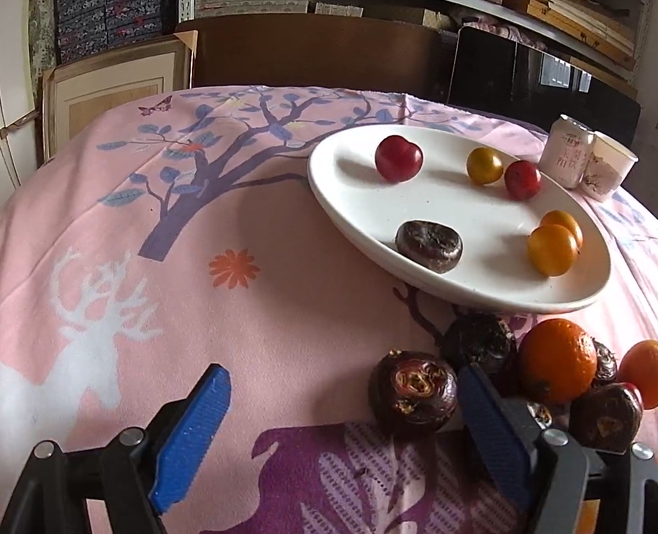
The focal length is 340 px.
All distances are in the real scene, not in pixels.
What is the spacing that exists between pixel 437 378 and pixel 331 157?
0.193 m

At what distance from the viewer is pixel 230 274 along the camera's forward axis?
7.76 inches

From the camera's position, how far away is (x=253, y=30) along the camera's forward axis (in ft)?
2.926

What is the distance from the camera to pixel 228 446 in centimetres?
12.5

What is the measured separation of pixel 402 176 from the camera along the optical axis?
0.904 ft

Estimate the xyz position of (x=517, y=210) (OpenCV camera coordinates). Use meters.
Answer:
(0.177, -0.055, 0.281)

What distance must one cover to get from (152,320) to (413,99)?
1.770ft

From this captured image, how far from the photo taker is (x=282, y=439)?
0.130 m

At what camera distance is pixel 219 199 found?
10.08 inches

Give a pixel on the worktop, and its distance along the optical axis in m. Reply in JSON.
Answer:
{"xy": [74, 260], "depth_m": 0.186}

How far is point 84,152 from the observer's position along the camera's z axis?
0.299m

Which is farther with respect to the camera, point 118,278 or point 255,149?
point 255,149

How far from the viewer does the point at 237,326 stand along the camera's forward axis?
171 mm

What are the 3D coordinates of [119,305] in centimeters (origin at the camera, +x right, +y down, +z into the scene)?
(-12.3, 2.1, 17.0)

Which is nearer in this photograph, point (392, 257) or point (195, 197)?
point (392, 257)

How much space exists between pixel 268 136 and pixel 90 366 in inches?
11.63

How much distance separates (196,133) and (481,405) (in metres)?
0.395
